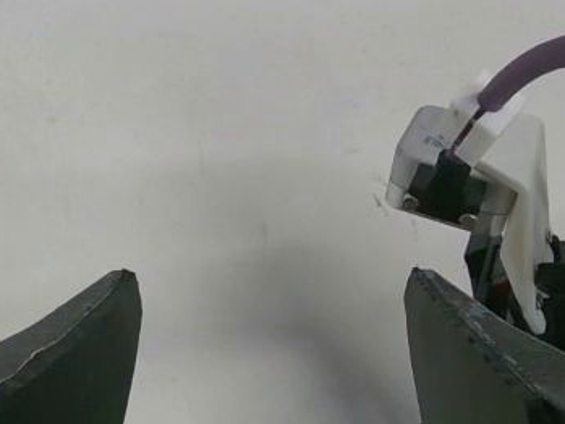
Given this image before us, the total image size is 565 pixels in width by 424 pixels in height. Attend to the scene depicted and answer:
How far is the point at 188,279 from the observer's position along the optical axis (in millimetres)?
339

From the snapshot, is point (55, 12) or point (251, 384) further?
point (55, 12)

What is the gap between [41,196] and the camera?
0.331m

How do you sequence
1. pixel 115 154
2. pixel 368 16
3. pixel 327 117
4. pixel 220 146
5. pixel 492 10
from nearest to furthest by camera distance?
1. pixel 115 154
2. pixel 220 146
3. pixel 327 117
4. pixel 368 16
5. pixel 492 10

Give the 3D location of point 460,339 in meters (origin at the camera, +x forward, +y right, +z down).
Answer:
(0.106, 0.027, 0.019)

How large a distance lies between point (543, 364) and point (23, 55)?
1.104 feet

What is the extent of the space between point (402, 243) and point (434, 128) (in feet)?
0.578

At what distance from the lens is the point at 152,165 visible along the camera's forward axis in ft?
1.186

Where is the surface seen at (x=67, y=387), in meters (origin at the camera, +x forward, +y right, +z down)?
(0.097, -0.030, 0.024)

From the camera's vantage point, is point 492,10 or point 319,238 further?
point 492,10

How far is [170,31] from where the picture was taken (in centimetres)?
41.0

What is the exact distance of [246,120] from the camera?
40.0cm

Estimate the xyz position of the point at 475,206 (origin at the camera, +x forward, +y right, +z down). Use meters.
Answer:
(0.228, 0.062, -0.002)

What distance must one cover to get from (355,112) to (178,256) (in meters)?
0.158

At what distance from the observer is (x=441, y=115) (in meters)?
0.234

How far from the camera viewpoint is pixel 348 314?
36.3cm

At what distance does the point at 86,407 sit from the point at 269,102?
1.054ft

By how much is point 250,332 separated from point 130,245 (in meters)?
0.071

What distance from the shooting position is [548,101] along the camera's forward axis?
52.1 cm

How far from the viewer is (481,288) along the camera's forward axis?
0.835 feet

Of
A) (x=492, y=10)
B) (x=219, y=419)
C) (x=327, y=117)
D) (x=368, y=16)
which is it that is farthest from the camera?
(x=492, y=10)

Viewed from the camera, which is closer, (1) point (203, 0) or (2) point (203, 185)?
(2) point (203, 185)

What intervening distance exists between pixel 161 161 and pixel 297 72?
11.6cm
